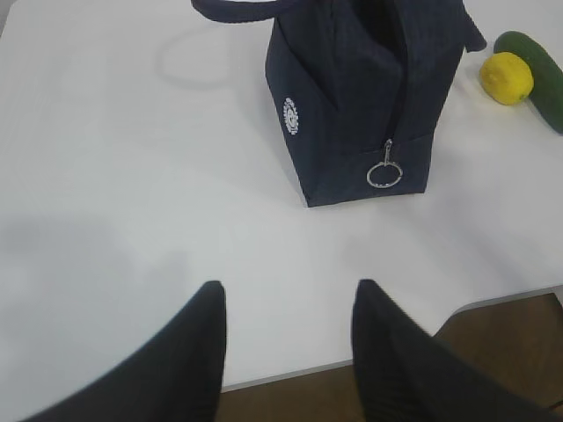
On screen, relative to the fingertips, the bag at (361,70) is higher.
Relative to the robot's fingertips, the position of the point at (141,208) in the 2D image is higher.
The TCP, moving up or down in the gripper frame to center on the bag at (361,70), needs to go 4.6 cm up.
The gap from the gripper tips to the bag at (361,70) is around 22.7 cm.
